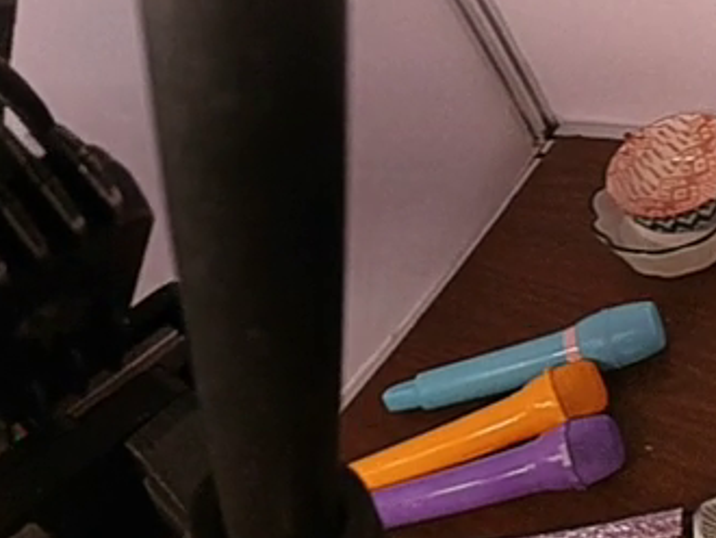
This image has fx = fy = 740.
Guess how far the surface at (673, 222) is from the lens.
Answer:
Looks like 20.6 inches.
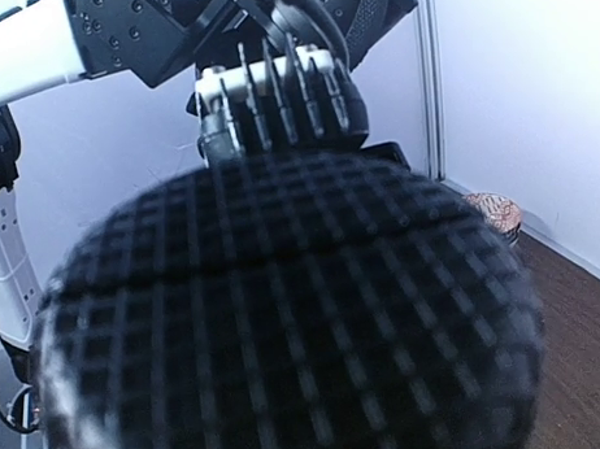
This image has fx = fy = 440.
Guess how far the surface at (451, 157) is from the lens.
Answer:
Looks like 33.6 inches.
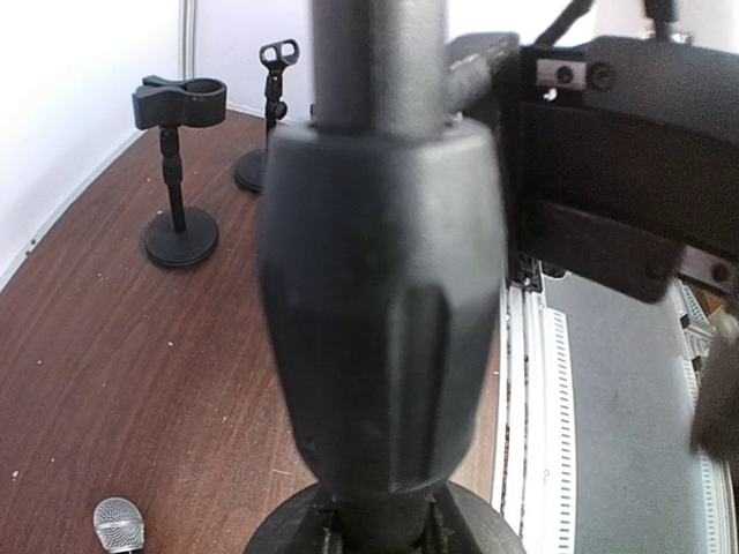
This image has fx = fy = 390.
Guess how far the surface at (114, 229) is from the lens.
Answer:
Looks like 18.8 inches.
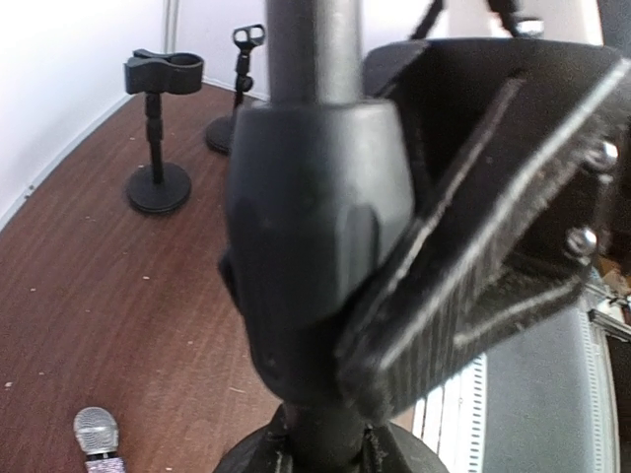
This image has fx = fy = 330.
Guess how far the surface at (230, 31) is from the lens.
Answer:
Looks like 26.1 inches.
